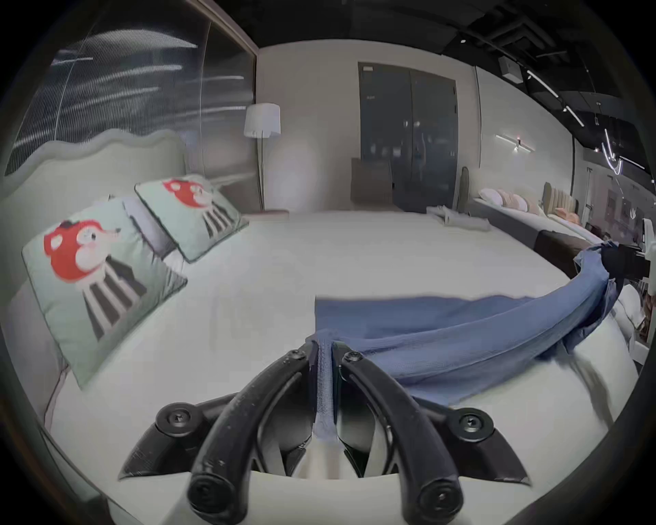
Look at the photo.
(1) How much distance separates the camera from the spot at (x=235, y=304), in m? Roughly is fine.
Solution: 0.38 metres.
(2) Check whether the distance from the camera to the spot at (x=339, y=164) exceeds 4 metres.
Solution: No.
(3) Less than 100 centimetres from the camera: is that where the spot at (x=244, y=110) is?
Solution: No.
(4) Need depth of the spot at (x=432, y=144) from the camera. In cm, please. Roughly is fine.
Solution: 212 centimetres.
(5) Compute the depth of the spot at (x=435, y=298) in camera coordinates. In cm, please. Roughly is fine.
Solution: 37 centimetres.
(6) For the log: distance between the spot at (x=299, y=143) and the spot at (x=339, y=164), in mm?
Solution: 593 millimetres.
